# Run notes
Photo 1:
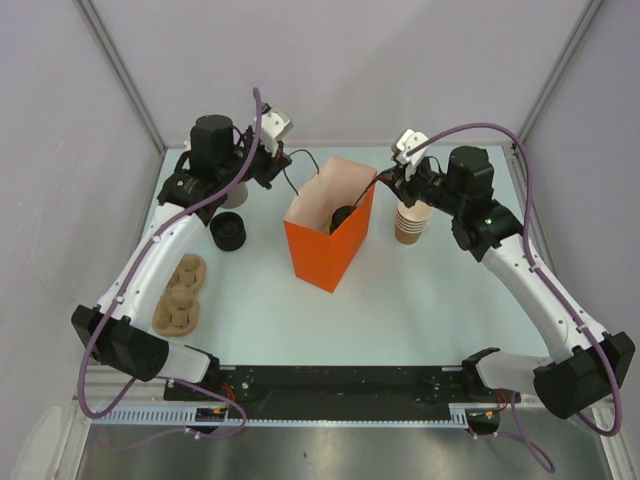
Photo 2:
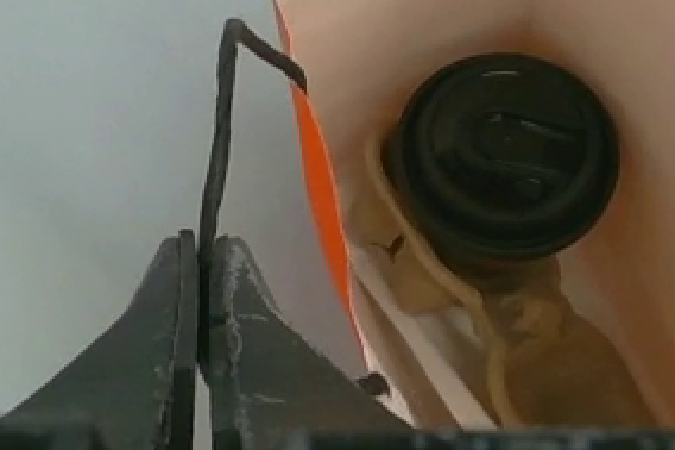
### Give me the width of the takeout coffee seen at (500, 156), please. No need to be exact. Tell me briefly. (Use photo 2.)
Around 9 cm across.

